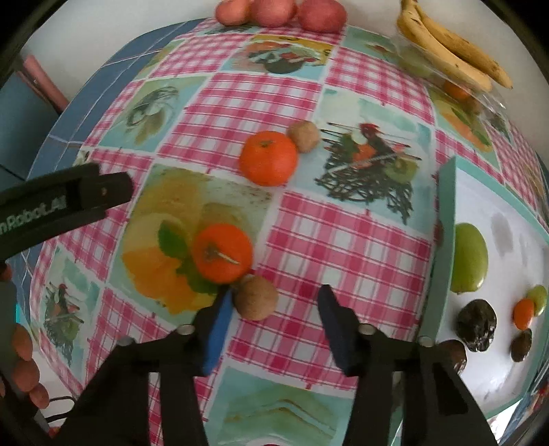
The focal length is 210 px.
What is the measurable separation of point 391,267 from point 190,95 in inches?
9.85

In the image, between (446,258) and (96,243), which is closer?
(446,258)

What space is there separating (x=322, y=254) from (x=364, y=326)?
0.065m

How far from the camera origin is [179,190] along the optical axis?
0.153m

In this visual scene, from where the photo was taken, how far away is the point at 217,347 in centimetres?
7.9

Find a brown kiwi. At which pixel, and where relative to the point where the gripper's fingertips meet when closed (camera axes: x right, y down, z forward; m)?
[256, 297], offset (-0.011, -0.003, -0.017)

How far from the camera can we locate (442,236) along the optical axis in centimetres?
11.9

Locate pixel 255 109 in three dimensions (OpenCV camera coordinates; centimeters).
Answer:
(-1.7, -11.5, 16.6)

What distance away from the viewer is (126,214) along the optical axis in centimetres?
15.2

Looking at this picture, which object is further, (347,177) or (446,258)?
(347,177)

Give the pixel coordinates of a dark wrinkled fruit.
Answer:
[477, 324]

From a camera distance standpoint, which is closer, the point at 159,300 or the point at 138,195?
the point at 159,300

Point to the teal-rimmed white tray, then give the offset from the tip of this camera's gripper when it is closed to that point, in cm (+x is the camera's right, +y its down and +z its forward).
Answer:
(444,220), offset (12.8, -4.8, -0.9)

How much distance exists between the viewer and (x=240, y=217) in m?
0.145

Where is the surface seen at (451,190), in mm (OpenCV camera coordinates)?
(134, -34, 114)

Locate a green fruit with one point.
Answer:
(469, 262)

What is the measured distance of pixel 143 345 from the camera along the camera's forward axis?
6.5cm

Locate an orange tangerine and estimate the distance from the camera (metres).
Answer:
[222,253], 0.110 metres

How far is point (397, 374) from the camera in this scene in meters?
0.110

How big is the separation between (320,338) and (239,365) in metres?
0.058

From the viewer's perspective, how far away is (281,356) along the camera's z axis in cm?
12.3
